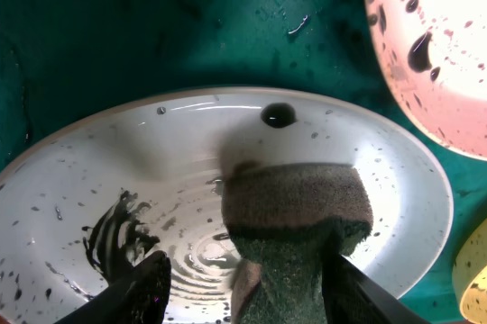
Give the distance from the end effector fingertips to the sponge near (x=296, y=211). [millimeters] A rough figure will do.
around 25 mm
